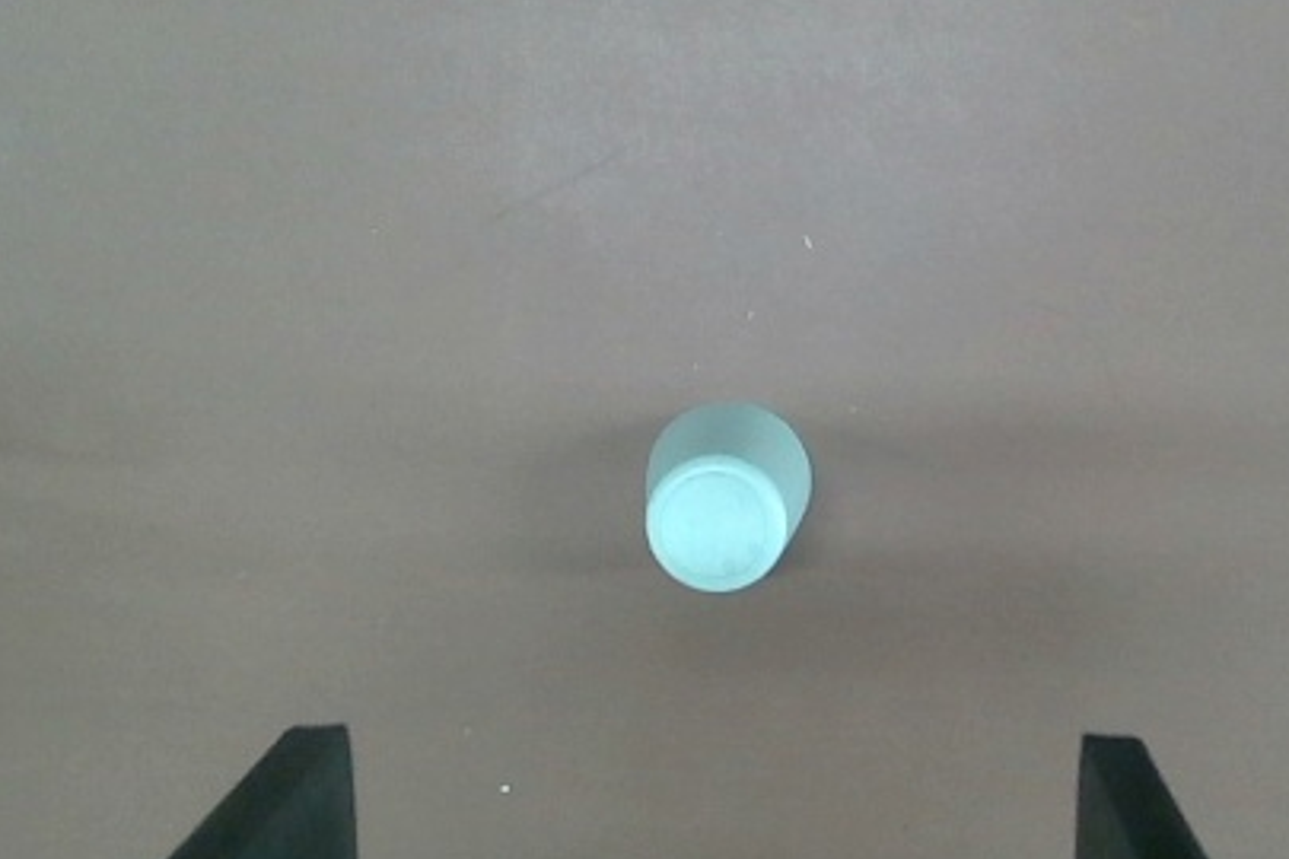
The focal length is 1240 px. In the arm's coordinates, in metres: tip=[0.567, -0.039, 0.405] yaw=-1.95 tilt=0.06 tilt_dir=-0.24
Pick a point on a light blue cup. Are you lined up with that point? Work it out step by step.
Light blue cup: at (727, 469)
Going straight down, the gripper lands at: (785, 393)
Offset right in the picture ≈ -0.021 m
Offset up in the picture ≈ -0.019 m
Picture right, in the arm's axes = (cos(yaw), sin(yaw)) = (cos(-1.95), sin(-1.95)) = (-0.370, -0.929)
Picture up, in the arm's axes = (-sin(yaw), cos(yaw)) = (0.929, -0.370)
Move = offset right × picture right + offset up × picture up = -0.021 × (-0.370, -0.929) + (-0.019) × (0.929, -0.370) = (-0.010, 0.027) m
Target = tip + move = (0.567, -0.039) + (-0.010, 0.027) = (0.557, -0.012) m
Distance to move = √((-0.010)² + 0.027²) = 0.029 m
Lined up (within 0.02 m)? 0.029 ≥ 0.02, so no
